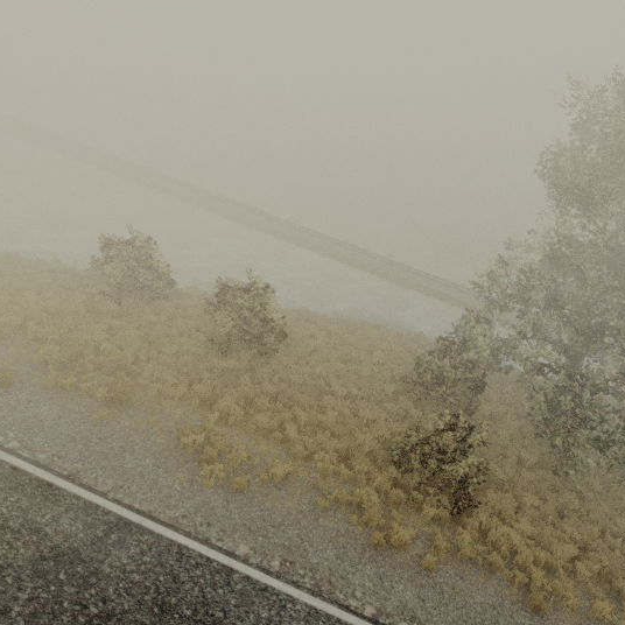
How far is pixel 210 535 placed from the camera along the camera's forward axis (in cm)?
873

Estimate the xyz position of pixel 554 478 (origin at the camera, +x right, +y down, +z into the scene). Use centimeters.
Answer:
(873, 593, 1341)

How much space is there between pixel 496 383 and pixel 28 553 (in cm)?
2033

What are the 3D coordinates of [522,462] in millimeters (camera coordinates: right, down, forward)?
(8272, 5818, 14613)

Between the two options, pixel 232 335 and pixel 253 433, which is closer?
pixel 253 433

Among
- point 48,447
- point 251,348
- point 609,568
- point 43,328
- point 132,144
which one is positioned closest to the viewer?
point 48,447

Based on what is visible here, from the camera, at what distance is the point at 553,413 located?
1274 centimetres

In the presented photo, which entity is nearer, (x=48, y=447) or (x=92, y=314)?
(x=48, y=447)

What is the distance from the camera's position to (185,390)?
40.7 ft

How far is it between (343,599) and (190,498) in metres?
4.08

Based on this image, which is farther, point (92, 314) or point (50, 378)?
point (92, 314)

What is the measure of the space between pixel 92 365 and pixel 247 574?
769 centimetres

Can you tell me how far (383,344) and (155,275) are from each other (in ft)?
37.5

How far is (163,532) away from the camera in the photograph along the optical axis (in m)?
8.38

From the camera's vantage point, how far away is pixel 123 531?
321 inches

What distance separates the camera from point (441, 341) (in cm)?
1601

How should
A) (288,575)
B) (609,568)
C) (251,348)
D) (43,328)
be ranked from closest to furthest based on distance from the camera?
1. (288,575)
2. (609,568)
3. (43,328)
4. (251,348)

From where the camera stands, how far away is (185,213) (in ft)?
112

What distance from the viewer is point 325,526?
383 inches

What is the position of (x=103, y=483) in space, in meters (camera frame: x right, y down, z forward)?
(-4.78, 3.89, 9.11)
